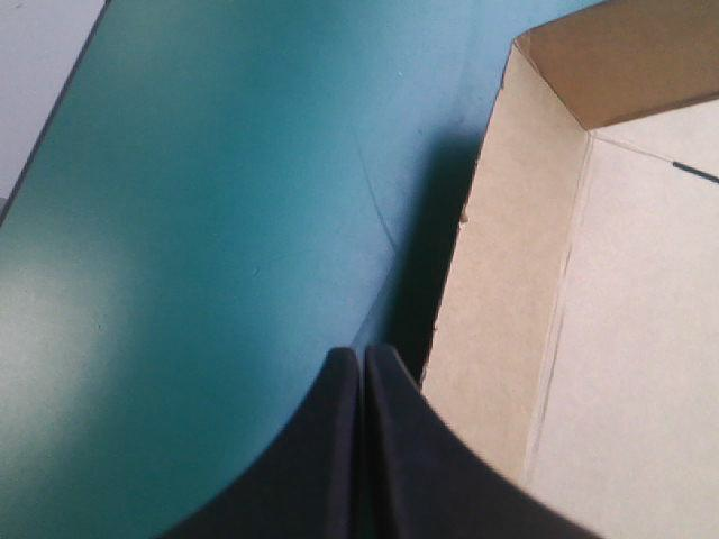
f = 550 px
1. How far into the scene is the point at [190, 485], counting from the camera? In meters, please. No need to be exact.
0.26 meters
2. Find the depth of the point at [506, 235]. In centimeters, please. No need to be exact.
27 centimeters
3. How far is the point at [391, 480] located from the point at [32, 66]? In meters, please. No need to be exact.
0.27 meters
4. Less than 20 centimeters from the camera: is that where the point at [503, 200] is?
No
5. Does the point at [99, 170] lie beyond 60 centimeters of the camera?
No
